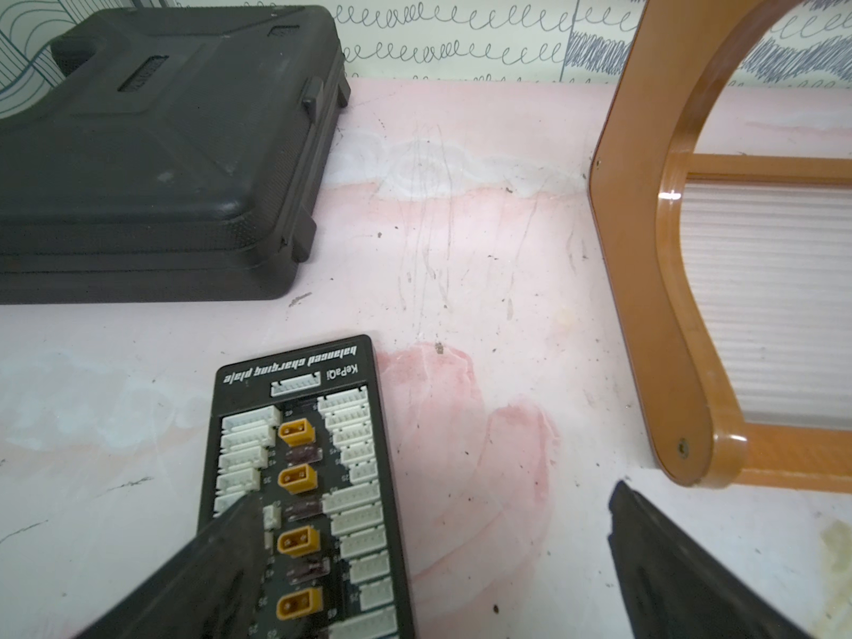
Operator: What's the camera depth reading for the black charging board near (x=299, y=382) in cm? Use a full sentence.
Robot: The black charging board near (x=299, y=382) has a depth from the camera of 15.0 cm.
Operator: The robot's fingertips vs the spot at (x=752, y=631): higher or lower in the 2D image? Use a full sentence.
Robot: The robot's fingertips are higher in the 2D image.
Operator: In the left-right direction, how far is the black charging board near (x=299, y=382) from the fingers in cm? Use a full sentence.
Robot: To be in line with the black charging board near (x=299, y=382), the fingertips should slide 5.9 cm left.
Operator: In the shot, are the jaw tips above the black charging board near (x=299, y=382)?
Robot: No.
